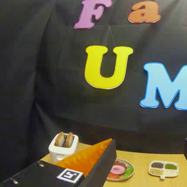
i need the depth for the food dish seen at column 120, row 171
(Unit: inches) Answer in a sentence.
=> The z-distance from the camera to the food dish seen at column 120, row 171 is 23.4 inches.
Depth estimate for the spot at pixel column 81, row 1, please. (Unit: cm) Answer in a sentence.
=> The range from the camera to the spot at pixel column 81, row 1 is 93.1 centimeters.
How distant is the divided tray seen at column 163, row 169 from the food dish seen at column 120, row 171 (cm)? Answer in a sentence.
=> A straight line from the food dish seen at column 120, row 171 to the divided tray seen at column 163, row 169 would be 22.6 centimeters long.
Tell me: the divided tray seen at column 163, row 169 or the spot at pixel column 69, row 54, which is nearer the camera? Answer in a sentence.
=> Of the divided tray seen at column 163, row 169 and the spot at pixel column 69, row 54, the shallower in depth is the divided tray seen at column 163, row 169.
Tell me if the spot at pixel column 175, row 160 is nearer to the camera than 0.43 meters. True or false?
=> false
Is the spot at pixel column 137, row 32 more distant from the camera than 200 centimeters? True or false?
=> false
